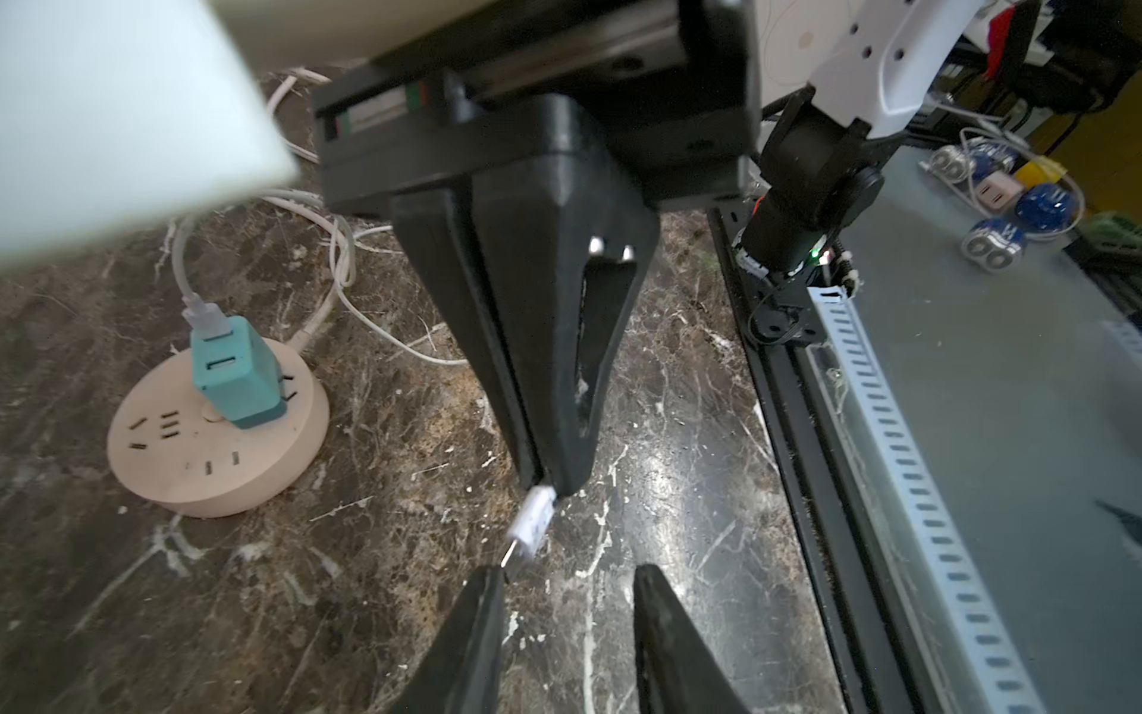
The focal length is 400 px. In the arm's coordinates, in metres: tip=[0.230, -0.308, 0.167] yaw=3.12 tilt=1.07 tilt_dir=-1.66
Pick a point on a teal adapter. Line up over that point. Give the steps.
Teal adapter: pixel (238, 376)
Going straight down, the gripper lands at: (533, 620)
Gap right in the image ≈ -0.156 m
Gap up in the image ≈ 0.094 m
Image right, in the arm's axes = (cos(yaw), sin(yaw)) = (cos(3.12), sin(3.12)) = (-1.000, 0.022)
Image up, in the arm's axes = (-sin(yaw), cos(yaw)) = (-0.022, -1.000)
Move = gap right × image right + gap up × image up = -0.156 × (-1.000, 0.022) + 0.094 × (-0.022, -1.000) = (0.154, -0.097) m
New position = tip + move = (0.230, -0.308) + (0.154, -0.097) = (0.384, -0.405) m
Distance to move = √(0.154² + (-0.097)²) = 0.182 m
Lined up to begin with (within 0.02 m)? 0.182 ≥ 0.02, so no
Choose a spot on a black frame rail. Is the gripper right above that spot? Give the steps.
Black frame rail: pixel (796, 432)
Going straight down, the gripper lands at: (533, 620)
Gap right in the image ≈ 0.205 m
Gap up in the image ≈ 0.119 m
Image right, in the arm's axes = (cos(yaw), sin(yaw)) = (cos(3.12), sin(3.12)) = (-1.000, 0.022)
Image up, in the arm's axes = (-sin(yaw), cos(yaw)) = (-0.022, -1.000)
Move = gap right × image right + gap up × image up = 0.205 × (-1.000, 0.022) + 0.119 × (-0.022, -1.000) = (-0.208, -0.114) m
New position = tip + move = (0.230, -0.308) + (-0.208, -0.114) = (0.022, -0.422) m
Distance to move = √((-0.208)² + (-0.114)²) = 0.237 m
Lined up (within 0.02 m)? 0.237 ≥ 0.02, so no
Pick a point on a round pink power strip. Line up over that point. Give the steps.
Round pink power strip: pixel (179, 477)
Going straight down, the gripper lands at: (533, 620)
Gap right in the image ≈ -0.193 m
Gap up in the image ≈ 0.059 m
Image right, in the arm's axes = (cos(yaw), sin(yaw)) = (cos(3.12), sin(3.12)) = (-1.000, 0.022)
Image up, in the arm's axes = (-sin(yaw), cos(yaw)) = (-0.022, -1.000)
Move = gap right × image right + gap up × image up = -0.193 × (-1.000, 0.022) + 0.059 × (-0.022, -1.000) = (0.192, -0.063) m
New position = tip + move = (0.230, -0.308) + (0.192, -0.063) = (0.422, -0.371) m
Distance to move = √(0.192² + (-0.063)²) = 0.202 m
Lined up to begin with (within 0.02 m)? 0.202 ≥ 0.02, so no
